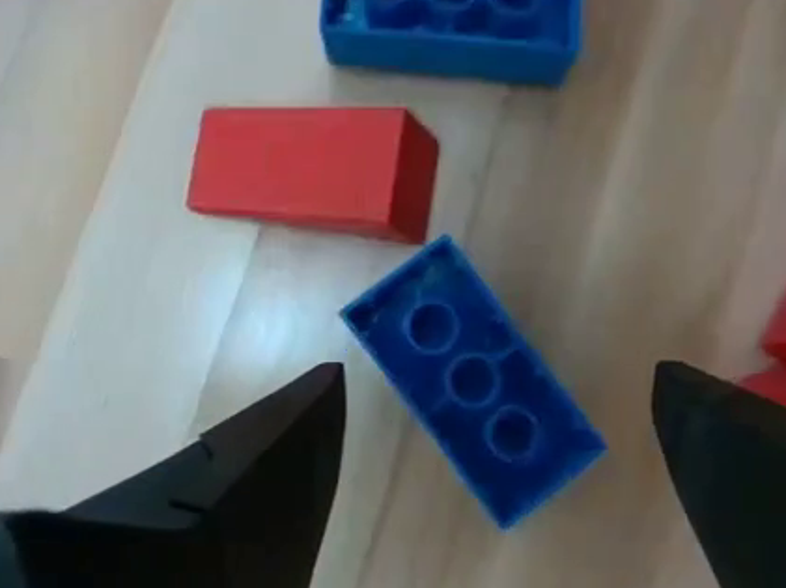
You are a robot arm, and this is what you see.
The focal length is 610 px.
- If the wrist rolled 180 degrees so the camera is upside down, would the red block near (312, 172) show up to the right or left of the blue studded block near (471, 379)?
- right
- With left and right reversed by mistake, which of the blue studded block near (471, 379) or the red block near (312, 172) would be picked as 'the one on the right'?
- the red block
